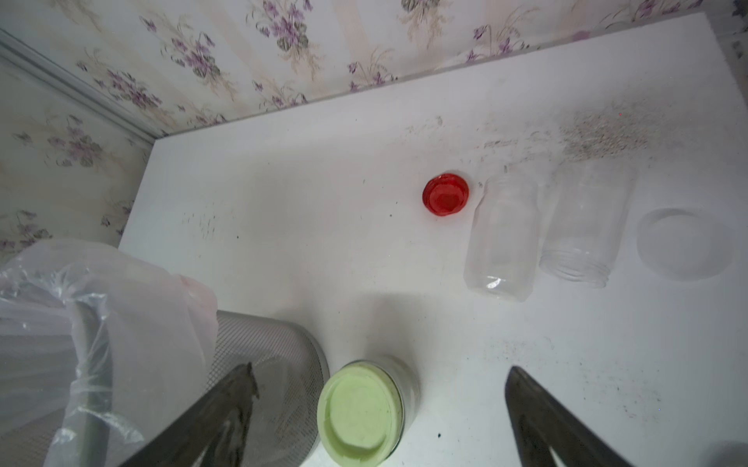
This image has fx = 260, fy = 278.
How wide do my fingers need to spread to hold the red lid at pixel 445,192 in centimeters? -> 6.6 cm
The pale green lid at pixel 359,407 and the red lid at pixel 445,192: distance in centimeters? -> I get 27.9 cm.
Between the red lid at pixel 445,192 and the pale green lid at pixel 359,407, which is nearer the lens? -> The pale green lid is the nearer one.
